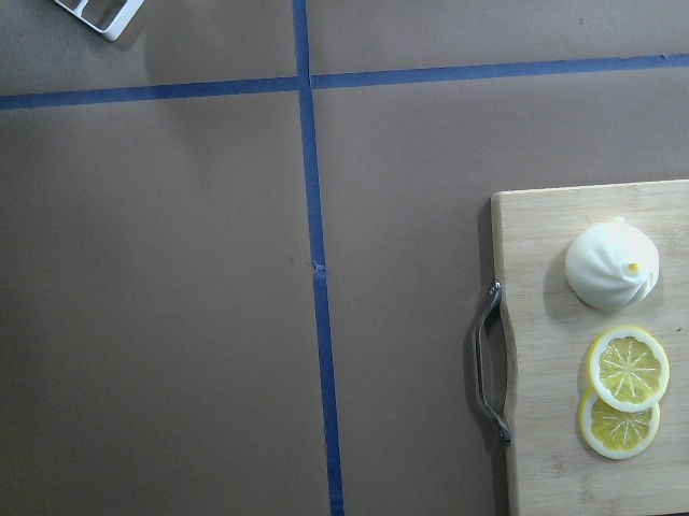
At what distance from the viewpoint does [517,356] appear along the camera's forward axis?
34.9 centimetres

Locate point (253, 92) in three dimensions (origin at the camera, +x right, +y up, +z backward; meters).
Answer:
(-0.065, 0.119, -0.355)

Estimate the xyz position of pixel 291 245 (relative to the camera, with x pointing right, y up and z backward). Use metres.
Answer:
(-0.038, 0.011, -0.358)

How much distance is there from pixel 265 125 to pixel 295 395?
0.194m

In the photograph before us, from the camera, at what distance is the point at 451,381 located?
0.363m

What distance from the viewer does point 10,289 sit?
35.0cm

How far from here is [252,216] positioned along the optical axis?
0.356 metres

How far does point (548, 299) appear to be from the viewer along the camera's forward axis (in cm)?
34.8

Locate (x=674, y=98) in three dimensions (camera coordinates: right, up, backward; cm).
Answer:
(24.3, 12.0, -36.7)

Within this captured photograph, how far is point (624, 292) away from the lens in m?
0.317

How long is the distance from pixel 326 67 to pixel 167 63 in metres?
0.112

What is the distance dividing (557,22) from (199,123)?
268 millimetres

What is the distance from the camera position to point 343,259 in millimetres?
359

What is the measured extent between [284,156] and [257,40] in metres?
0.084

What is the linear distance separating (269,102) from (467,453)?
29.0 centimetres

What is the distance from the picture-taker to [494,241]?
354 millimetres

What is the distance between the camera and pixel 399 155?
36.0cm

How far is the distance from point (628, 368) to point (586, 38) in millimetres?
239
